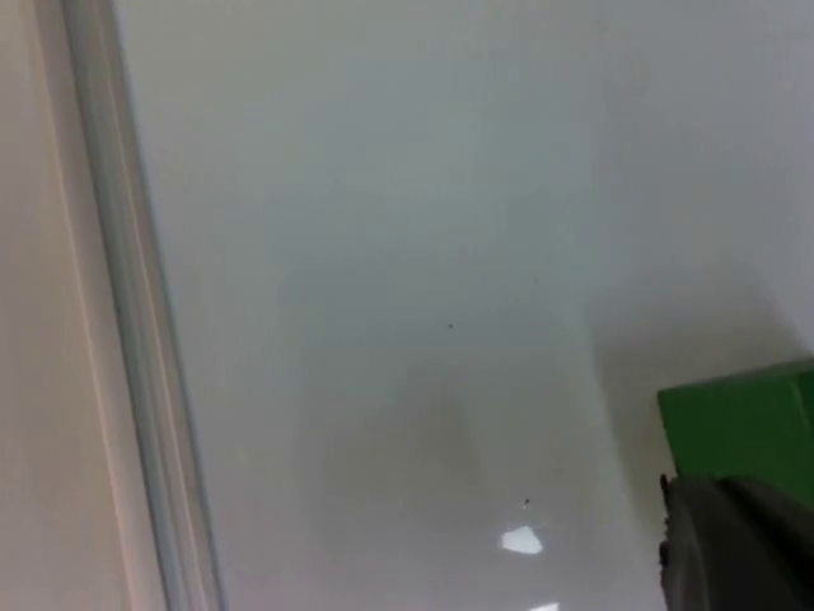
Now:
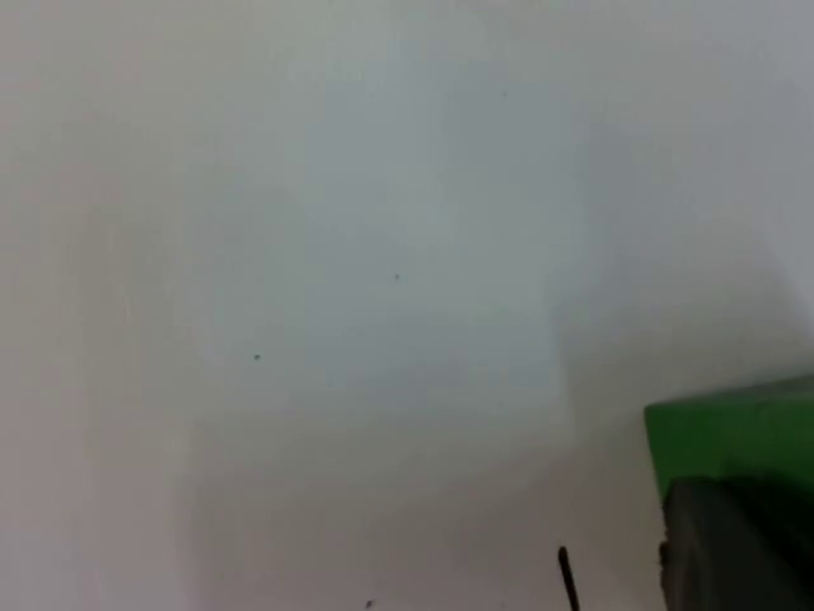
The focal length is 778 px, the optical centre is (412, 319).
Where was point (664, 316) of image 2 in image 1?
[732, 315]
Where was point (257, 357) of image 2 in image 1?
[437, 330]
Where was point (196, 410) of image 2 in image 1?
[398, 364]
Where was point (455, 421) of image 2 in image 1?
[576, 384]
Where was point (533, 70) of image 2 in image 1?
[636, 130]
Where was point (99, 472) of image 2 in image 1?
[336, 402]
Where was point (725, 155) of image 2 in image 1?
[781, 196]
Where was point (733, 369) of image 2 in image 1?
[784, 358]
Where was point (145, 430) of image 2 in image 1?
[365, 375]
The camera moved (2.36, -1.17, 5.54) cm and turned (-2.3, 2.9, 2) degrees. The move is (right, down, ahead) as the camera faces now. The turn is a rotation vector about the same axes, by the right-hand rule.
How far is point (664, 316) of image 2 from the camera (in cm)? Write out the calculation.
Same point in image 1: (732, 315)
Lens distortion: small
With the camera's turn undone = (732, 315) rotated by (2.3, -2.9, -2) degrees = (686, 274)
Disparity in y = 274 - 316 = -42 px
Pixels from centre = 274 - 319 = -45 px
Depth = (focal length * move down - pixels from centre * move ahead) / disparity = (778 * (-1.17) - (-45) * 5.54) / (-42) = (-910.26 - (-249.3)) / (-42) = -660.96 / (-42) = 15.7 cm
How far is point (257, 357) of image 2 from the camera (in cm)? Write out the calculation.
Same point in image 1: (437, 330)
Lens distortion: small
With the camera's turn undone = (437, 330) rotated by (2.3, -2.9, -2) degrees = (397, 299)
Disparity in x = 397 - 257 = 140 px
Pixels from centre = 397 - 412 = -15 px
Depth = (focal length * move right - pixels from centre * move ahead) / disparity = (778 * 2.36 - (-15) * 5.54) / 140 = (1836.08 - (-83.1)) / 140 = 1919.18 / 140 = 13.7 cm
